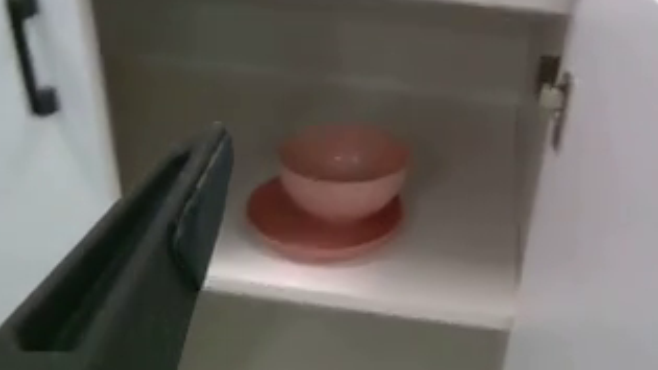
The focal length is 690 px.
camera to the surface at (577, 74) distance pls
42.1 cm
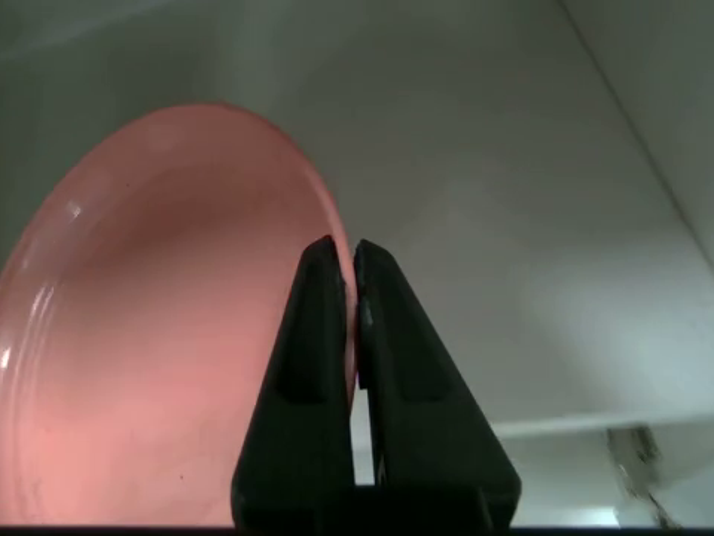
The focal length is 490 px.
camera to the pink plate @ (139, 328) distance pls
15.9 cm
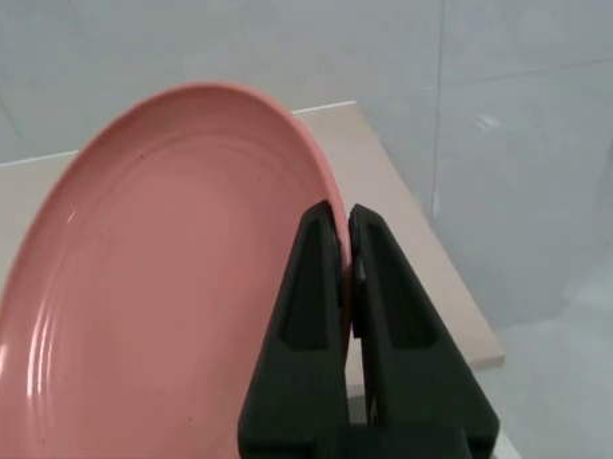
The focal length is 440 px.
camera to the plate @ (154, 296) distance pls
16.6 cm
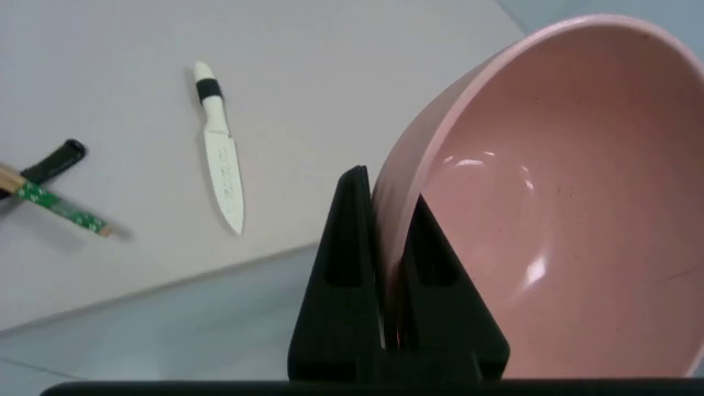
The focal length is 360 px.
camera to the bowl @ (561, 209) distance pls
16.1 cm
